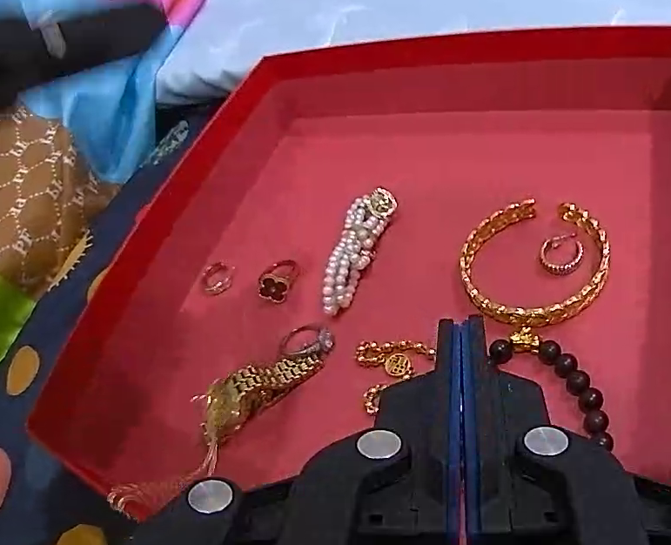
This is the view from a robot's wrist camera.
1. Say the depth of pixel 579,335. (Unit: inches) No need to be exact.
approximately 7 in
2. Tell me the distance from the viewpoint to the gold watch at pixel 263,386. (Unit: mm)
approximately 209 mm
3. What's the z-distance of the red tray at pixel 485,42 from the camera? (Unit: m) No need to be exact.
approximately 0.23 m
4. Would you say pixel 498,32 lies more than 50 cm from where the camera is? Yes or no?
no
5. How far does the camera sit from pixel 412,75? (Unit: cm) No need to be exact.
approximately 27 cm
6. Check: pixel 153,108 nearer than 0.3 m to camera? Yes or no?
no
